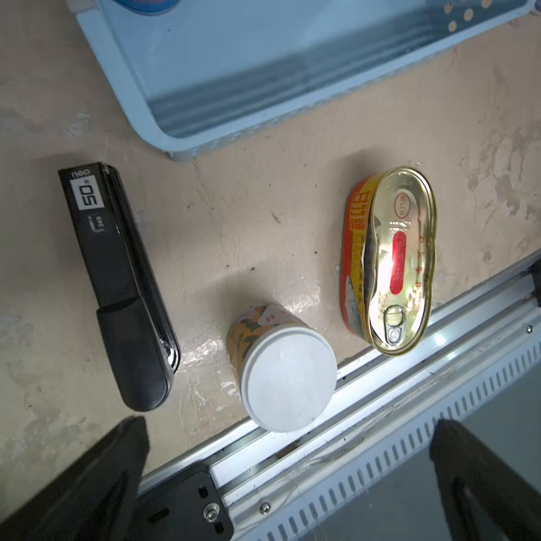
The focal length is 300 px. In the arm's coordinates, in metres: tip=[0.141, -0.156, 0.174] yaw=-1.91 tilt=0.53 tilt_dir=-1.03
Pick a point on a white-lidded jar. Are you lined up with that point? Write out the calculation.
White-lidded jar: at (284, 359)
Spot straight below the gripper: (224, 316)
Error right in the picture ≈ 0.026 m
Error up in the picture ≈ -0.012 m
Picture right, in the arm's axes = (cos(yaw), sin(yaw)) = (cos(-1.91), sin(-1.91)) = (-0.333, -0.943)
Picture up, in the arm's axes = (-sin(yaw), cos(yaw)) = (0.943, -0.333)
Move = error right * picture right + error up * picture up = 0.026 * (-0.333, -0.943) + (-0.012) * (0.943, -0.333) = (-0.020, -0.021) m
New position = tip + move = (0.141, -0.156) + (-0.020, -0.021) = (0.121, -0.177) m
Length of the move = sqrt((-0.020)^2 + (-0.021)^2) = 0.029 m
Lined up (within 0.02 m)? 0.029 >= 0.02, so no
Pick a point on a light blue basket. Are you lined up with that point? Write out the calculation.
Light blue basket: at (217, 68)
Spot straight below the gripper: (224, 316)
Error right in the picture ≈ -0.002 m
Error up in the picture ≈ 0.177 m
Picture right, in the arm's axes = (cos(yaw), sin(yaw)) = (cos(-1.91), sin(-1.91)) = (-0.333, -0.943)
Picture up, in the arm's axes = (-sin(yaw), cos(yaw)) = (0.943, -0.333)
Move = error right * picture right + error up * picture up = -0.002 * (-0.333, -0.943) + 0.177 * (0.943, -0.333) = (0.168, -0.057) m
New position = tip + move = (0.141, -0.156) + (0.168, -0.057) = (0.309, -0.213) m
Length of the move = sqrt(0.168^2 + (-0.057)^2) = 0.177 m
Lined up (within 0.02 m)? 0.177 >= 0.02, so no
